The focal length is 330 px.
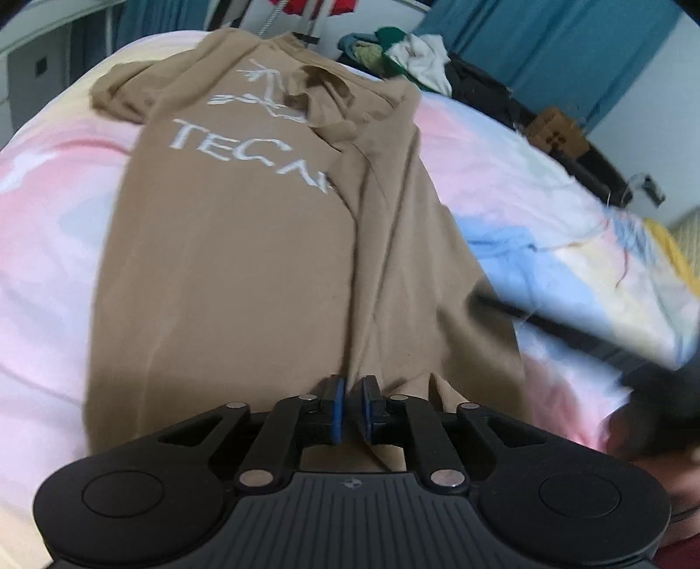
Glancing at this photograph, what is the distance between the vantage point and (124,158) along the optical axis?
0.679 ft

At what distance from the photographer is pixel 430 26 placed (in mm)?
1145

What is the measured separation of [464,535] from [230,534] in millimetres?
47

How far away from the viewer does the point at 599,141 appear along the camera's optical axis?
4.452ft

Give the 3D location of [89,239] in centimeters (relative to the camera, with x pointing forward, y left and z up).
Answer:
(16.6, 17.6, 4.2)

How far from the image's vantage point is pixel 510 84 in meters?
1.25

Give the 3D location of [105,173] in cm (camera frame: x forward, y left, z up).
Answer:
(19.2, 19.5, 10.1)

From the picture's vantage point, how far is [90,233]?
0.17m

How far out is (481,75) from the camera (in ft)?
3.63

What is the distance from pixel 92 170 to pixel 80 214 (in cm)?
4.9

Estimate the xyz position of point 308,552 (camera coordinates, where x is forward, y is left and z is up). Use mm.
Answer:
(48, 8, -46)

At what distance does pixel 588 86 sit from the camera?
1.11 meters

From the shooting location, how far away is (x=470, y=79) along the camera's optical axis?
1.07 metres

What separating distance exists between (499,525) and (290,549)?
0.136 feet

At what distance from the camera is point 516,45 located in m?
1.07
